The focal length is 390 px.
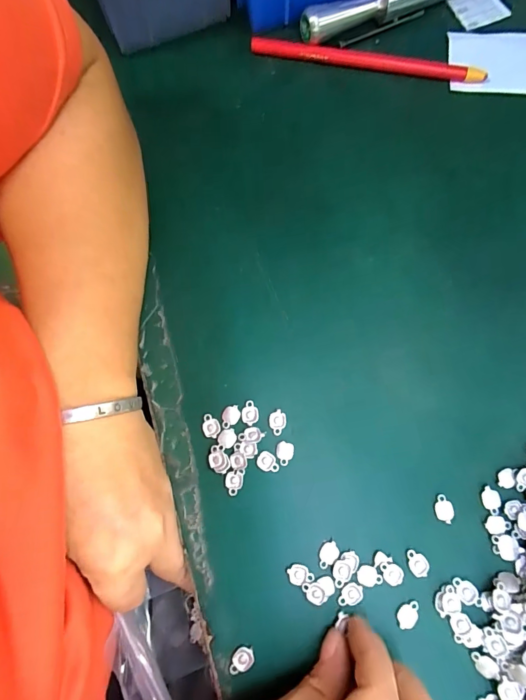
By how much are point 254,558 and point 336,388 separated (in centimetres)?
10.5

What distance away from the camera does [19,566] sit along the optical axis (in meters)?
0.15

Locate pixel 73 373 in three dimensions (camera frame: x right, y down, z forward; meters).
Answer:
(-0.092, 0.011, 0.188)

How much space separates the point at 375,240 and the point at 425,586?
7.98 inches

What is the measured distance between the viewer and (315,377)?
234 mm

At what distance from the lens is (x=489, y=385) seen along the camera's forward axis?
0.758 feet

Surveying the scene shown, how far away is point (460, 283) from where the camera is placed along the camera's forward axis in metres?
0.24

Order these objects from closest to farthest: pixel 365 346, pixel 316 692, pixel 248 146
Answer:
pixel 316 692, pixel 365 346, pixel 248 146

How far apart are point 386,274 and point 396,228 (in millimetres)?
32

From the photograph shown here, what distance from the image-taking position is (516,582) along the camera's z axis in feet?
0.66

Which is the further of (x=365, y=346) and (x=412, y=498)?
(x=365, y=346)

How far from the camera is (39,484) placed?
0.17m

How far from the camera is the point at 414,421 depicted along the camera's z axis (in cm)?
22.5

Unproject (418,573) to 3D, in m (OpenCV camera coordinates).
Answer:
(0.083, 0.119, 0.205)

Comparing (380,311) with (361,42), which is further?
(361,42)

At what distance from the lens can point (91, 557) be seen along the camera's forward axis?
179 mm

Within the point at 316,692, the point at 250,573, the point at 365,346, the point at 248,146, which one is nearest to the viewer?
the point at 316,692

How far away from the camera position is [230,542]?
0.21 metres

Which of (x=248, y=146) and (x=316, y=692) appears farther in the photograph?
(x=248, y=146)

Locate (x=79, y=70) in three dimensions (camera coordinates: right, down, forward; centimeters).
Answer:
(-9.3, -14.2, 19.6)

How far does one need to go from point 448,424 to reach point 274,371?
0.11 m

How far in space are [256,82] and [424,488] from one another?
29.7cm

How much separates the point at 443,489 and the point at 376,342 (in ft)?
0.30
